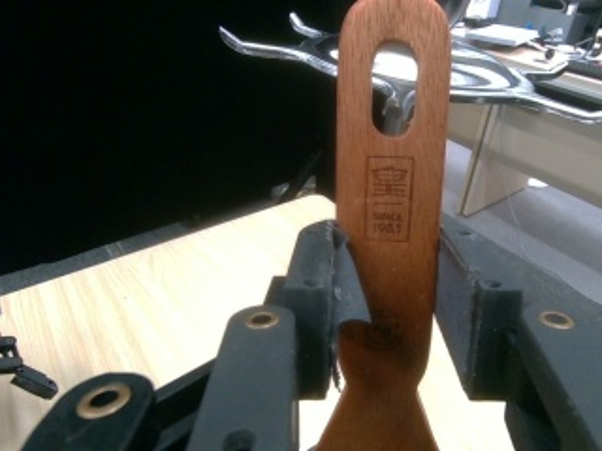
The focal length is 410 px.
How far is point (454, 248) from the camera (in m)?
0.09
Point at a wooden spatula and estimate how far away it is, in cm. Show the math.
Position in the image: (388, 188)
Opposite edges: (338, 223), (438, 227)
Size in the image = sqrt((438 - 338)^2 + (227 - 223)^2) = 100 px
Physical size ≈ 2.3 cm
Depth = focal length * physical size / size in the image = 410 * 2.3 / 100 = 9.4 cm
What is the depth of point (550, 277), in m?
1.60
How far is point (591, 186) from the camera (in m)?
1.45
